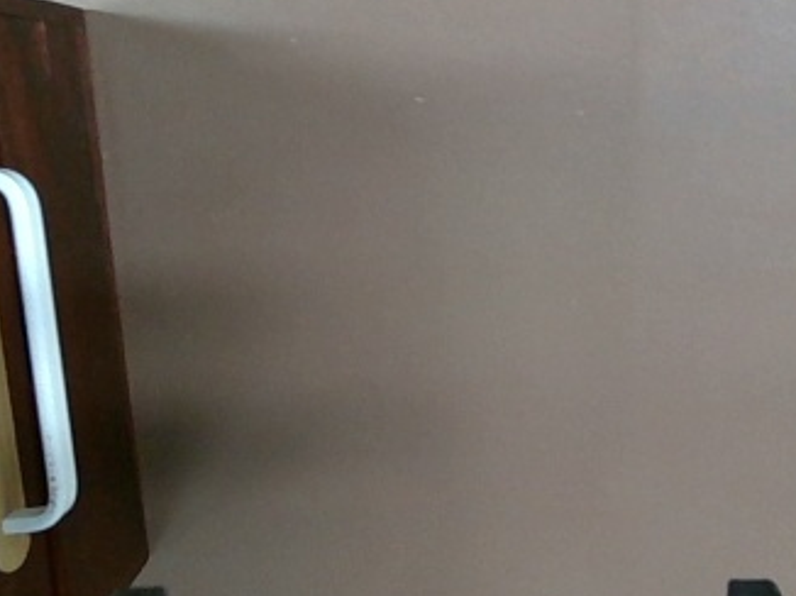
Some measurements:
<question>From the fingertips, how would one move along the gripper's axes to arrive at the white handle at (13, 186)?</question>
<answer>21.1 centimetres left, 3.7 centimetres up and 27.2 centimetres forward.</answer>
